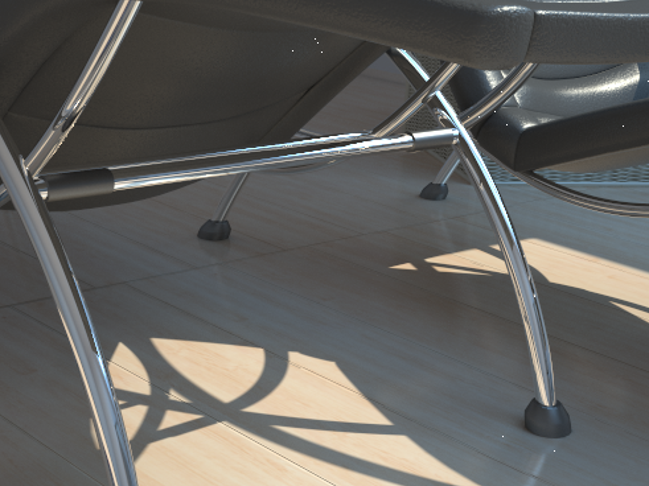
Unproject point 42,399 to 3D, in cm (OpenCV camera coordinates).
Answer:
(-44, 24, 182)

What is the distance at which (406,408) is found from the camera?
6.11 ft

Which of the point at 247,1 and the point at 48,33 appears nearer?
the point at 247,1

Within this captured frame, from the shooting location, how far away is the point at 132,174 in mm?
1452

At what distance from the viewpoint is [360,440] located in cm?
174

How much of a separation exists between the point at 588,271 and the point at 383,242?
48 cm

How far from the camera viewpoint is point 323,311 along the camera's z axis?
2289 mm

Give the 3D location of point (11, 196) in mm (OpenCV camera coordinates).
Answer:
(-357, -53, 1354)

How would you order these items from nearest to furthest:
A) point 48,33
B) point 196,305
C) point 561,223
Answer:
1. point 48,33
2. point 196,305
3. point 561,223

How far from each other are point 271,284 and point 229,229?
332mm

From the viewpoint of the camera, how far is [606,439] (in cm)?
179

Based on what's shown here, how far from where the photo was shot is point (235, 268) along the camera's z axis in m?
2.52

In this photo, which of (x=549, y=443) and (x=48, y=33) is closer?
(x=48, y=33)

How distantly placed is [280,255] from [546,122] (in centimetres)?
78

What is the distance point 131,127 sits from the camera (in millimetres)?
1717

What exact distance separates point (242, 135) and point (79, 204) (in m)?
0.29

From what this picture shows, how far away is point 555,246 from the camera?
284cm

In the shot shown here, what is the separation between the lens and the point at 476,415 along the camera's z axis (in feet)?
6.08

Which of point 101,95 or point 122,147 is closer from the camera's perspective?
point 101,95

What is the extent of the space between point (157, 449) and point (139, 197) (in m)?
0.49

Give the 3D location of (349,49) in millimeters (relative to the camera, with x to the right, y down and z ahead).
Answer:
(39, -296, 1823)

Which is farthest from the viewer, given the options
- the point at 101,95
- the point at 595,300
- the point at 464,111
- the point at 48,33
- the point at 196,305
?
the point at 595,300

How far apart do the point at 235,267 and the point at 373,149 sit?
0.86m
